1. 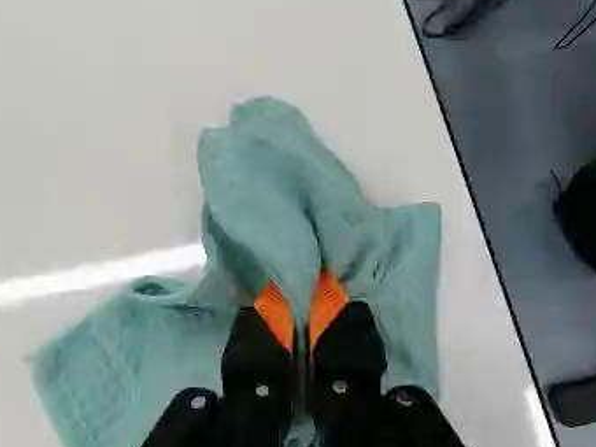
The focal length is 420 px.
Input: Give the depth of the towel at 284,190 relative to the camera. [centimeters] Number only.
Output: 19.3
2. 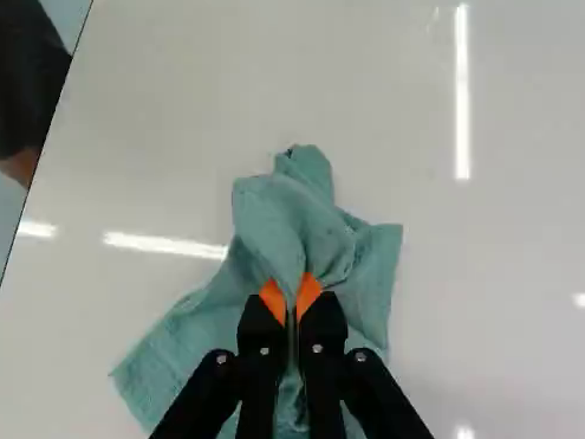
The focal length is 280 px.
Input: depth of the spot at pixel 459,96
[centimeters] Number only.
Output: 26.4
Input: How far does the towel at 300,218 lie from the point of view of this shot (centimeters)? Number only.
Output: 20.1
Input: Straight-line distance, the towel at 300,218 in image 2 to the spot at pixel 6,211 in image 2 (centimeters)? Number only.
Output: 131.3
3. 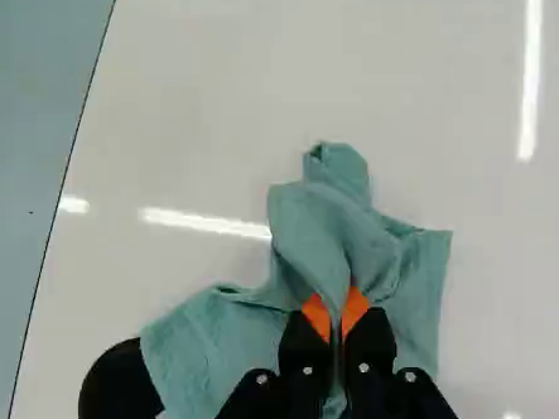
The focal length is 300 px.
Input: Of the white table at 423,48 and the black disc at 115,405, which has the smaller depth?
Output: black disc
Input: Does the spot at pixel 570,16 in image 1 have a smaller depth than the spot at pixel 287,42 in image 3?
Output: No
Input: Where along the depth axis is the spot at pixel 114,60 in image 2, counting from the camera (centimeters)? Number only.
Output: 27.3
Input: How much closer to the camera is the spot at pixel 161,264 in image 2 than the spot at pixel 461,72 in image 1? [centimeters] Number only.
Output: 86.5
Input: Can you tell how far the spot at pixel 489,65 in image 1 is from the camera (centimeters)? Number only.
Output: 108.7
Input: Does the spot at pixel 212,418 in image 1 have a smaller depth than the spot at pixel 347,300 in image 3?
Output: Yes
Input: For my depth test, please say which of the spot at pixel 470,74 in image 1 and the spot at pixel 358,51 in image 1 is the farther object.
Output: spot at pixel 470,74 in image 1
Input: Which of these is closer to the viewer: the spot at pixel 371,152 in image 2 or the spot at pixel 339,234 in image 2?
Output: spot at pixel 339,234 in image 2
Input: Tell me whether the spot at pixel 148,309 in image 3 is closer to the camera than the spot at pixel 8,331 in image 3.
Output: Yes
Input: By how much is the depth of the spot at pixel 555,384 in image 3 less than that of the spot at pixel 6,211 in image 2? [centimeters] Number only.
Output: 83.8
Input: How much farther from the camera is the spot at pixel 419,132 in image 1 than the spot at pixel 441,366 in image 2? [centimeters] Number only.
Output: 4.0
